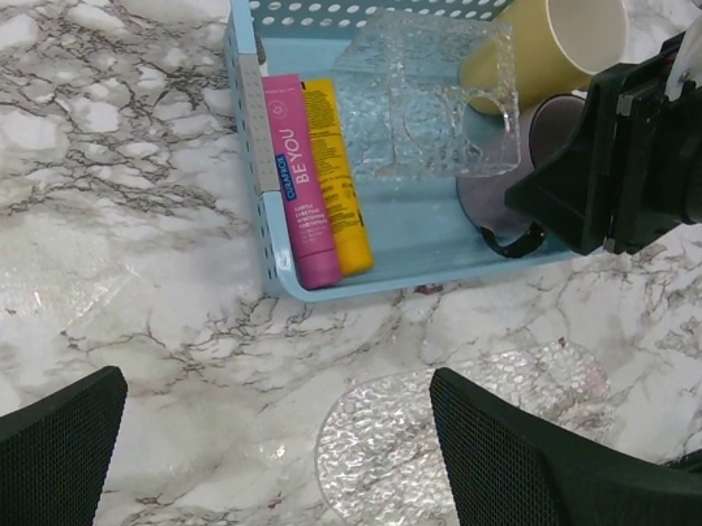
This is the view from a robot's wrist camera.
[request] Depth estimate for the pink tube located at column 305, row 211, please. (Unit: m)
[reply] 0.344
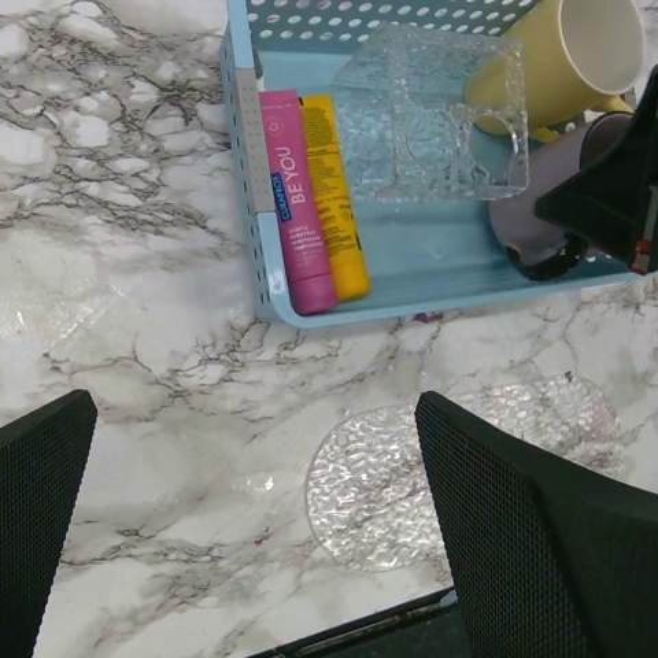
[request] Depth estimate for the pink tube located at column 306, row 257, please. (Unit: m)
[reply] 0.346
